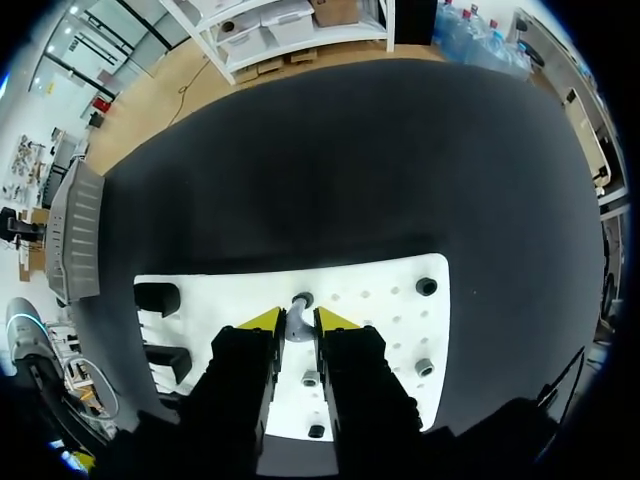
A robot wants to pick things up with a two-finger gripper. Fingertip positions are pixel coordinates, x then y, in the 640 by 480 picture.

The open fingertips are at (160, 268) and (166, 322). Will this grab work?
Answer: Yes

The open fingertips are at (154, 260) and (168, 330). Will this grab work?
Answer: Yes

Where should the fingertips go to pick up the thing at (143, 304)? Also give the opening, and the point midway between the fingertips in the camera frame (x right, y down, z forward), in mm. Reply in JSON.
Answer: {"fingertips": [[160, 270], [165, 321]], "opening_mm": 49, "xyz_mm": [-134, 59, 158]}

